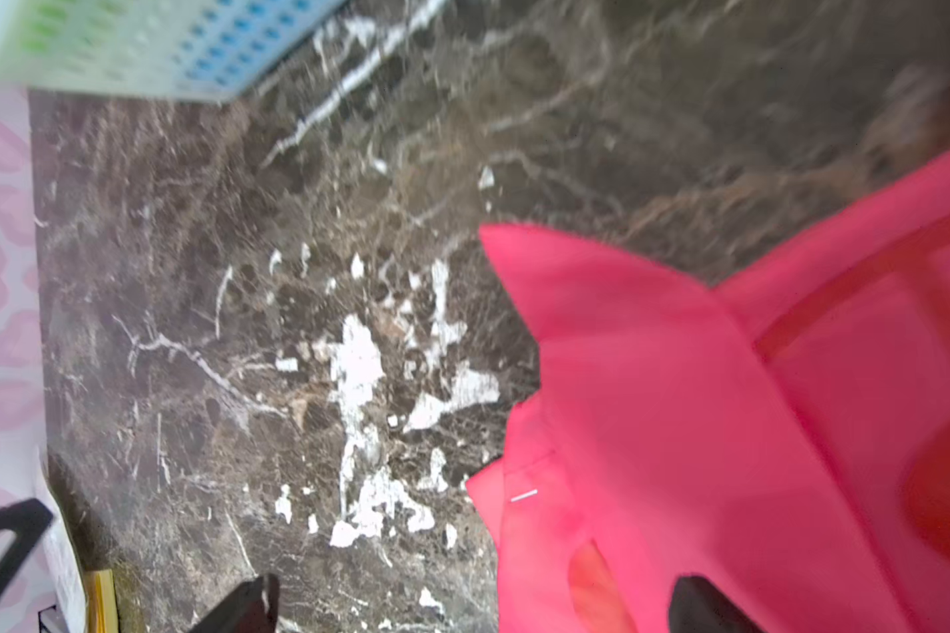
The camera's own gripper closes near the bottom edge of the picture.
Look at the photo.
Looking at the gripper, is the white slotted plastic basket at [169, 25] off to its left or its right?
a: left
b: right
a
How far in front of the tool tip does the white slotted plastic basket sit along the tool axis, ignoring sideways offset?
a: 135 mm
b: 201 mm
a
